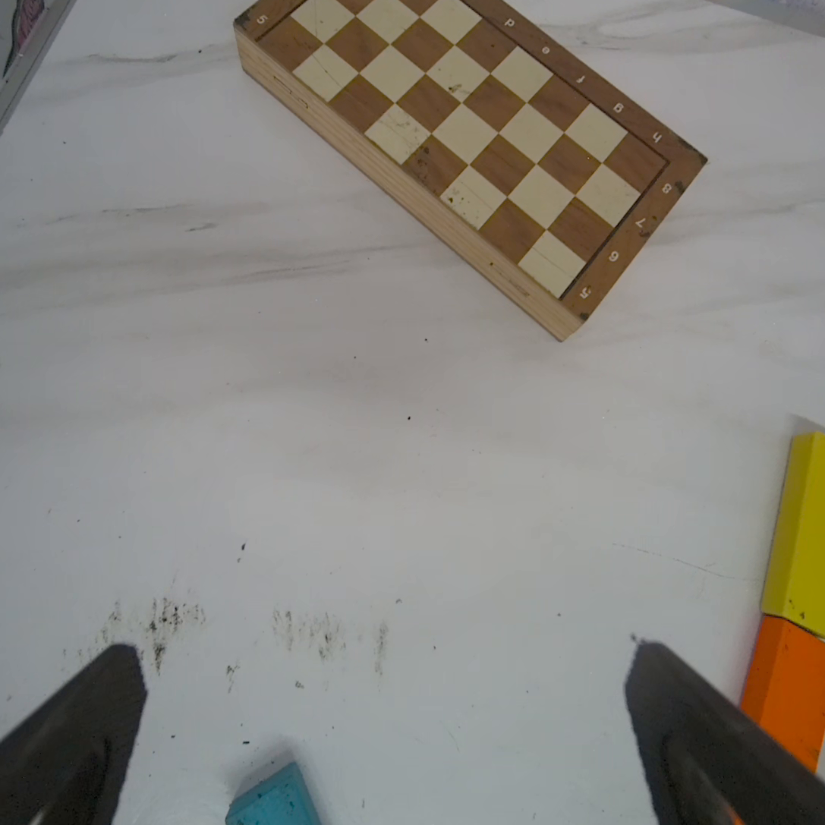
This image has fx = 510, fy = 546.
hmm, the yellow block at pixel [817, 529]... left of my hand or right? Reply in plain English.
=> To line up with the yellow block at pixel [817, 529], the gripper must shift right.
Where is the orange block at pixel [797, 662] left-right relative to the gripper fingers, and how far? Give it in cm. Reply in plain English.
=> Measured left/right from the fingertips, the orange block at pixel [797, 662] sits 18.4cm right.
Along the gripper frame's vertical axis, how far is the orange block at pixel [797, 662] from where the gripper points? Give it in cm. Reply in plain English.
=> For the arm to point straight at the orange block at pixel [797, 662], its up/down shift in the tool frame is 11.9cm down.
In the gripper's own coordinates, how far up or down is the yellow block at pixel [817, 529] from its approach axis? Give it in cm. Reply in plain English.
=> In the gripper frame, the vertical correction needed to align with the yellow block at pixel [817, 529] is 8.0cm down.
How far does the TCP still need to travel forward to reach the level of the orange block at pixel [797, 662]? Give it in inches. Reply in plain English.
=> The orange block at pixel [797, 662] lies ahead of the gripper tips, along the gripper axis, by 3.5in.
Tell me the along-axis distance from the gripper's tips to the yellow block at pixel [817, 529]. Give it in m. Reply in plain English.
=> The approach depth from the fingertips to the yellow block at pixel [817, 529] is about 0.127m.
